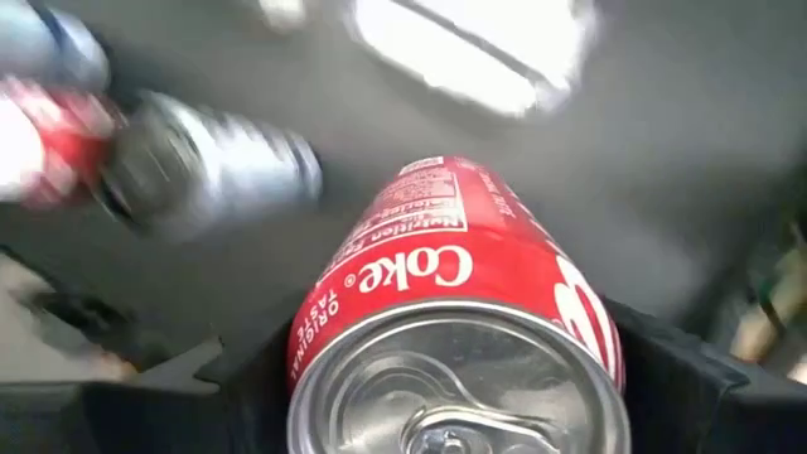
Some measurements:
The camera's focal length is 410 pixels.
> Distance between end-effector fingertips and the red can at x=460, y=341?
Around 0.047 m, I'd say.
